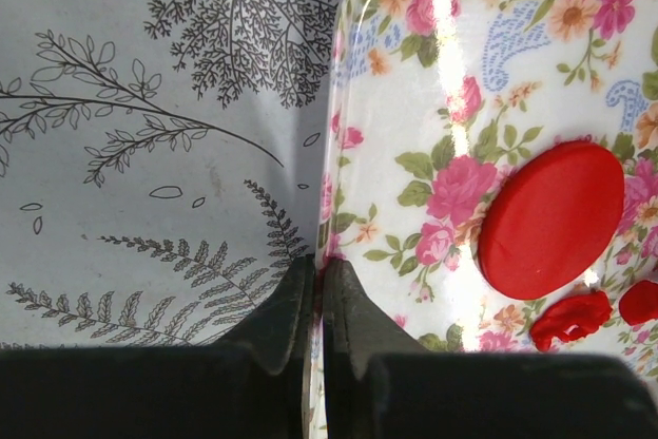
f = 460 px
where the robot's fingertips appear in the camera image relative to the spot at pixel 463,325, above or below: above
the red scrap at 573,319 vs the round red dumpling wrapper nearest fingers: the round red dumpling wrapper
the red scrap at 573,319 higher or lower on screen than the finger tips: lower
